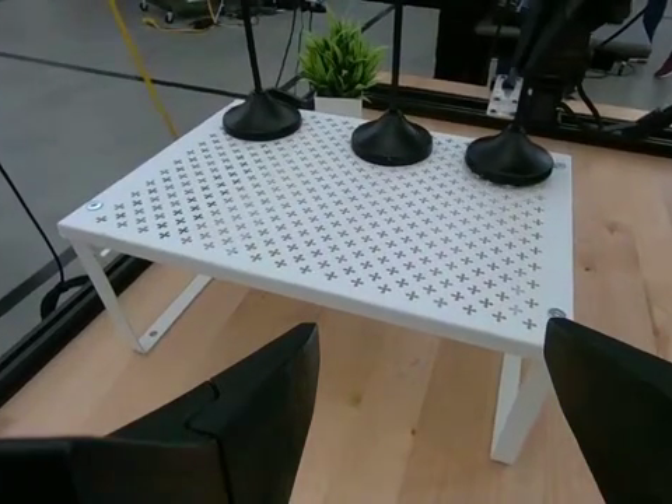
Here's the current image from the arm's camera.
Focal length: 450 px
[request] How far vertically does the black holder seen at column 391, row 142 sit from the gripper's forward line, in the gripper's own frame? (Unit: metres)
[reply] 0.018 up
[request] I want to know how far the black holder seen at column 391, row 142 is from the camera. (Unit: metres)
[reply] 0.360
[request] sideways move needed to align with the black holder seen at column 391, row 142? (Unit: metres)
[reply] 0.008 to the left
